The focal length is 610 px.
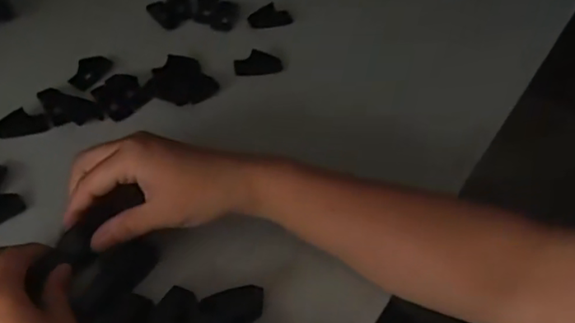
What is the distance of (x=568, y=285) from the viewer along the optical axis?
1.212 feet

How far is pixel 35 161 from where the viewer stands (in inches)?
17.84

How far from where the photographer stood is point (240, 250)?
0.415m

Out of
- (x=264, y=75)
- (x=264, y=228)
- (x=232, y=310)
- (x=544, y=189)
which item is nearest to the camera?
(x=232, y=310)

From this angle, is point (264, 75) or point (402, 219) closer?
point (402, 219)

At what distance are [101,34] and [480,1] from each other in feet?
1.223

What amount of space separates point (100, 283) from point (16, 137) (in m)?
0.164

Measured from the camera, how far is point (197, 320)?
374 millimetres

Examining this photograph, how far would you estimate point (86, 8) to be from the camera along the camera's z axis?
57.9cm

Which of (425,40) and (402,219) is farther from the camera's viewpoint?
(425,40)

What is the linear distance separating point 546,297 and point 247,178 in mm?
187

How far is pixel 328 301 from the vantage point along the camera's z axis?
40.8 centimetres

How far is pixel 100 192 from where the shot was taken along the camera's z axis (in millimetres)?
390

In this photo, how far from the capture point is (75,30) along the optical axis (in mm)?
553

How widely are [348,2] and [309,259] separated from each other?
30.7 cm

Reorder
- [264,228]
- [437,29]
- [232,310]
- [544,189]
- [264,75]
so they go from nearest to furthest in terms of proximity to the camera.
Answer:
[232,310] → [264,228] → [264,75] → [437,29] → [544,189]

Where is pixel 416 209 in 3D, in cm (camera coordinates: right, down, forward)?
(7.9, 3.1, 40.1)

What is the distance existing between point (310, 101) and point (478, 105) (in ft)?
0.489

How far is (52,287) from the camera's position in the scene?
360 mm

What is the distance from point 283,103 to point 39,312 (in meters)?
0.299

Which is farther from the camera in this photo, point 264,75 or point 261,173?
point 264,75

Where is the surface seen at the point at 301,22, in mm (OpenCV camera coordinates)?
(11, -129, 602)

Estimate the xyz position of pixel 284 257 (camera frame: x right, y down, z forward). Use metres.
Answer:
(-0.002, 0.065, 0.418)
